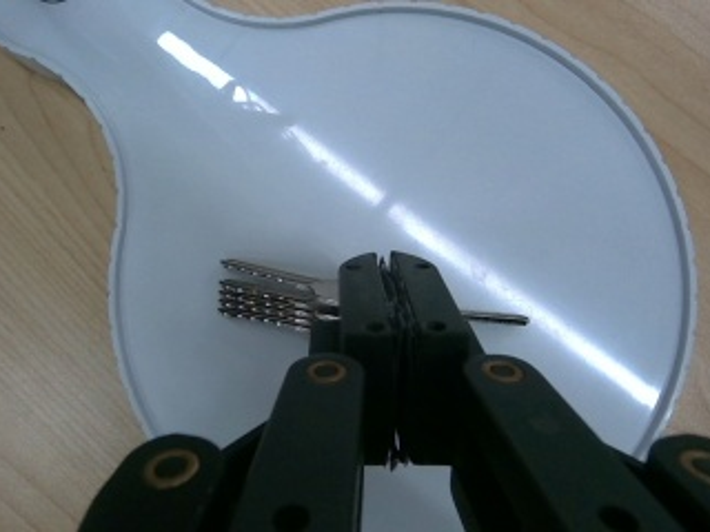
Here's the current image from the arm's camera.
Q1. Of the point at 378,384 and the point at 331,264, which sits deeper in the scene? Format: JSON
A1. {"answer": "point at 331,264"}

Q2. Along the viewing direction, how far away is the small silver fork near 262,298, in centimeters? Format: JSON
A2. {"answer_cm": 14.1}

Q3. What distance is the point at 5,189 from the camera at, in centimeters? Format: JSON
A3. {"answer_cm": 15.7}

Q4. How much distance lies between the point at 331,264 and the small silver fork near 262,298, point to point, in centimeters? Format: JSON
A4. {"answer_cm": 2.2}

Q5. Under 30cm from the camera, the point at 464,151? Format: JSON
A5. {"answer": true}

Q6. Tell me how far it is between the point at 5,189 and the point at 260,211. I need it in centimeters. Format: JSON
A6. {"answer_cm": 9.0}

